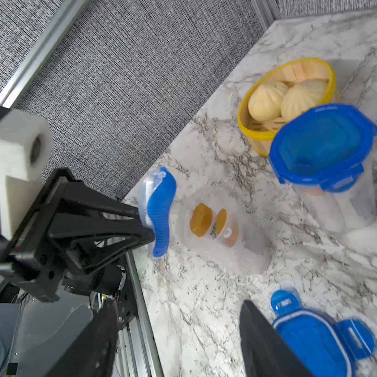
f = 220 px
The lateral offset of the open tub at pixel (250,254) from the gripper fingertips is 9.4 centimeters to the right.
